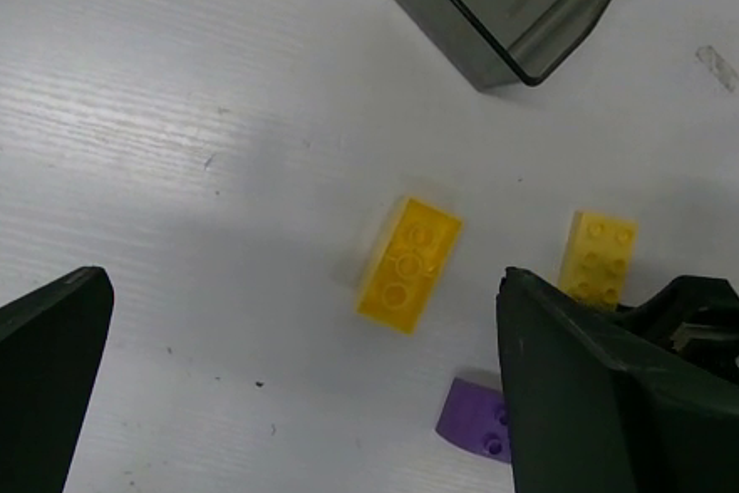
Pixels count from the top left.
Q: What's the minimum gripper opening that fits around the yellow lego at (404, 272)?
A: Probably around 3.2 cm.
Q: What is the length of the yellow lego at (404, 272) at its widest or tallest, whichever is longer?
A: 6.1 cm or so.
